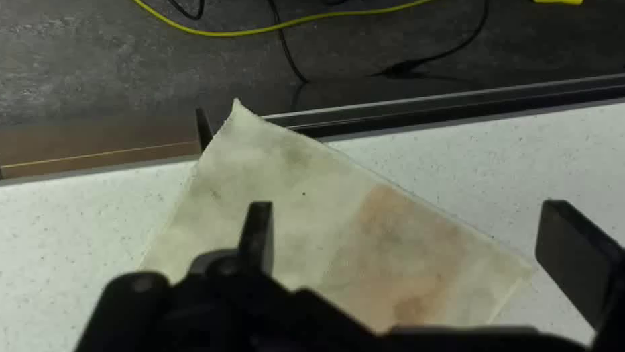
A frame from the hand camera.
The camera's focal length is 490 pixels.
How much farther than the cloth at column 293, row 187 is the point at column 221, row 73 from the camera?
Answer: 76.2 centimetres
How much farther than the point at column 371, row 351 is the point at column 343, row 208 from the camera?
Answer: 29.0 centimetres
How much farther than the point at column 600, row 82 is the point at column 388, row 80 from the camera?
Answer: 65.5 centimetres
